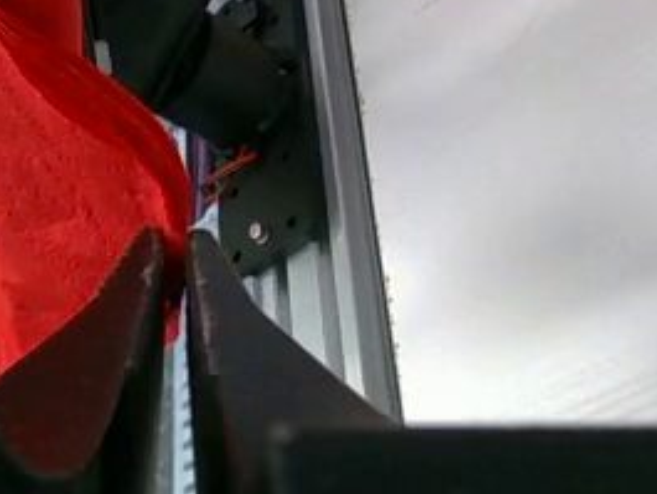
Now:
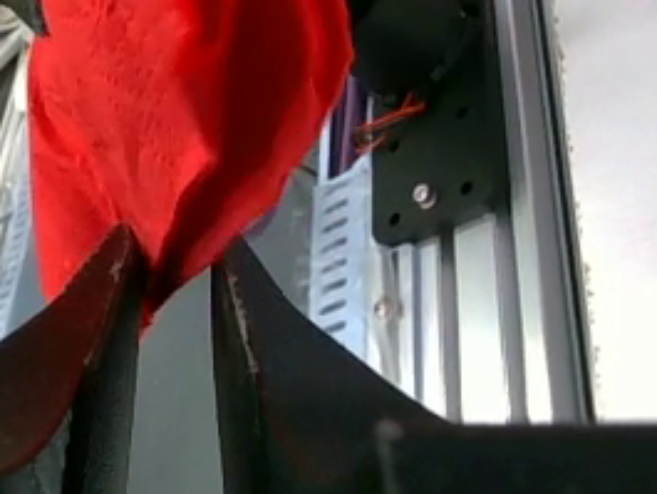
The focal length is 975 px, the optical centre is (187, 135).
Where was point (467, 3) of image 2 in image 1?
[285, 62]
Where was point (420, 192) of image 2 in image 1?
[254, 230]
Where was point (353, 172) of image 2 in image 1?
[205, 219]
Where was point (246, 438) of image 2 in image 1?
on the gripper
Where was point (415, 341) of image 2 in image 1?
hidden
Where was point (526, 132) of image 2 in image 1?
[337, 169]
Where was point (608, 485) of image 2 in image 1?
on the gripper
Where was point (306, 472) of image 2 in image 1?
on the gripper
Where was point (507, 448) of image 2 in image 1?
on the gripper
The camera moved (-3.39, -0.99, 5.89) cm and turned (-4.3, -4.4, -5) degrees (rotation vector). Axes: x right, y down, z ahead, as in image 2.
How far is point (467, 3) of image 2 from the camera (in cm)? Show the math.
Same point in image 1: (285, 62)
Lens distortion: small
With the camera's turn undone = (285, 62) rotated by (4.3, 4.4, 5) degrees = (372, -1)
Parallax in x = 372 - 467 = -95 px
Pixels from centre = 372 - 187 = 185 px
Depth = (focal length * move right - pixels from centre * move ahead) / parallax = (975 * (-3.39) - 185 * 5.89) / (-95) = (-3305.25 - 1089.65) / (-95) = -4394.9 / (-95) = 46.3 cm
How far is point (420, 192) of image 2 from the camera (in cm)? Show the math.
Same point in image 1: (254, 230)
Lens distortion: small
With the camera's turn undone = (254, 230) rotated by (4.3, 4.4, 5) degrees = (324, 166)
Parallax in x = 324 - 420 = -96 px
Pixels from centre = 324 - 187 = 137 px
Depth = (focal length * move right - pixels from centre * move ahead) / parallax = (975 * (-3.39) - 137 * 5.89) / (-96) = (-3305.25 - 806.93) / (-96) = -4112.18 / (-96) = 42.8 cm
